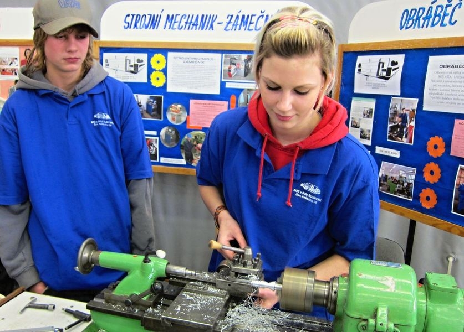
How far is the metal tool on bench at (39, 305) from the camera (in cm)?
134.3
